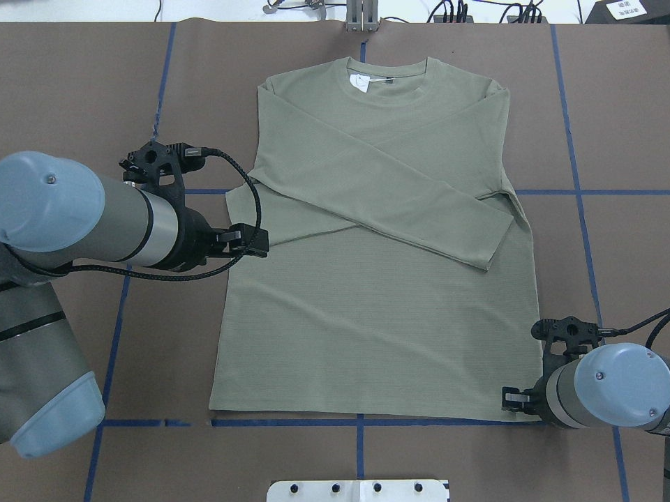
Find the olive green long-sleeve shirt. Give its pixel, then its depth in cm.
(384, 240), 86.5 cm
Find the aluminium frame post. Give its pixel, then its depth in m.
(361, 15), 0.991 m
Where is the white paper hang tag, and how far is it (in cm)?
(359, 81), 98.2 cm
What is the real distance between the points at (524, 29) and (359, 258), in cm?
62.4
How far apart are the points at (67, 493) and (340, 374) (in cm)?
42.9
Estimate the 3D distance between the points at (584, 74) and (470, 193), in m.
0.375
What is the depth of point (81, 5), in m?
1.199
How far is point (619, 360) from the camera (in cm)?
45.9
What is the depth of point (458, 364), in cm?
78.6
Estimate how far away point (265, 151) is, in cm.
90.2
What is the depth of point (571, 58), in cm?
101.6
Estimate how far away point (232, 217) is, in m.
0.868
